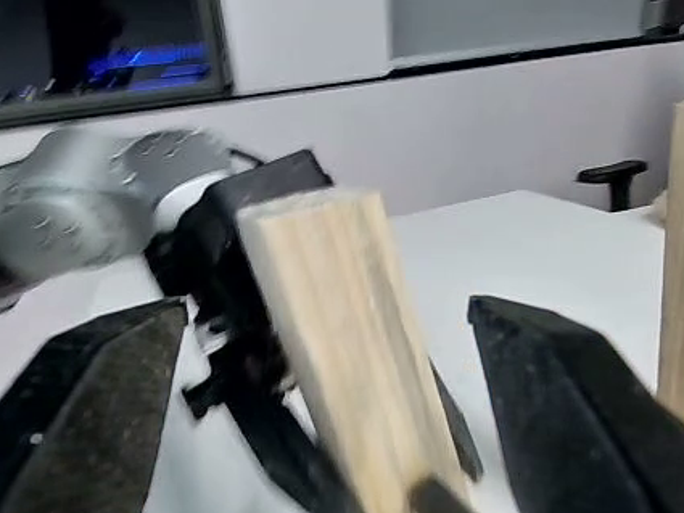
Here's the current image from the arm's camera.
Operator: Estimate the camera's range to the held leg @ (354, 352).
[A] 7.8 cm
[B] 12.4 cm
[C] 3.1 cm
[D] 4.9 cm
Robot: [B] 12.4 cm
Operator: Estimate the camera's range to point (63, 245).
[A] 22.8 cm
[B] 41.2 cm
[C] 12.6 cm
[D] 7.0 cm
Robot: [A] 22.8 cm
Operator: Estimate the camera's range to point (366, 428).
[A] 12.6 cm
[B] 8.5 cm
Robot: [A] 12.6 cm
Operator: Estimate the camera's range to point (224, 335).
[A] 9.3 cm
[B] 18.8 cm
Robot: [B] 18.8 cm
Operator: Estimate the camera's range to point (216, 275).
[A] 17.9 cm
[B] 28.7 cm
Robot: [A] 17.9 cm
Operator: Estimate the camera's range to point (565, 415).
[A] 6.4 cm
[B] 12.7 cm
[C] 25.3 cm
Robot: [A] 6.4 cm
